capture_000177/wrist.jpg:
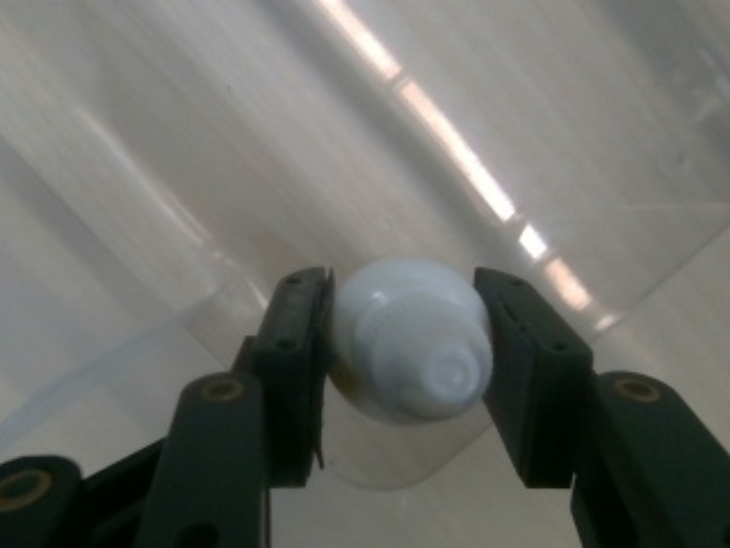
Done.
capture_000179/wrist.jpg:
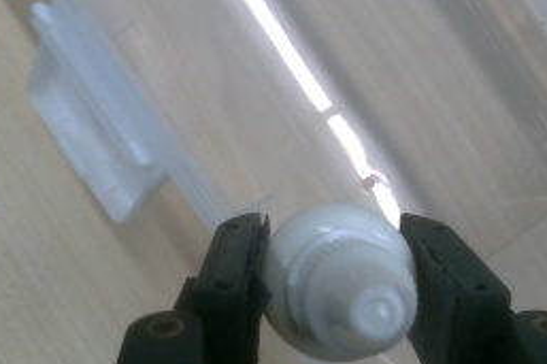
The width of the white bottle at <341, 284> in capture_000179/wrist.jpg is 0.03m.
